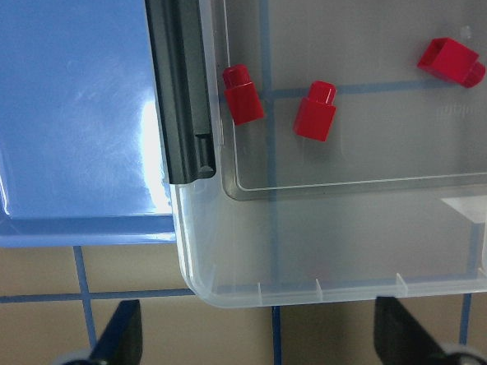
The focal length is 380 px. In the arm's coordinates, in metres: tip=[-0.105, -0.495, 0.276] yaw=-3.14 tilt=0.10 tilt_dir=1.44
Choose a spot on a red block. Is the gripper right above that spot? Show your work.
Red block: at (316, 113)
Where the gripper would land: (241, 168)
Error right in the picture ≈ 0.074 m
Error up in the picture ≈ 0.062 m
Picture right, in the arm's axes = (cos(yaw), sin(yaw)) = (cos(-3.14), sin(-3.14)) = (-1.000, -0.002)
Picture up, in the arm's axes = (-sin(yaw), cos(yaw)) = (0.002, -1.000)
Move = error right × picture right + error up × picture up = 0.074 × (-1.000, -0.002) + 0.062 × (0.002, -1.000) = (-0.074, -0.062) m
New position = tip + move = (-0.105, -0.495) + (-0.074, -0.062) = (-0.179, -0.557) m
Distance to move = √((-0.074)² + (-0.062)²) = 0.097 m
Lined up (within 0.02 m)? 0.097 ≥ 0.02, so no
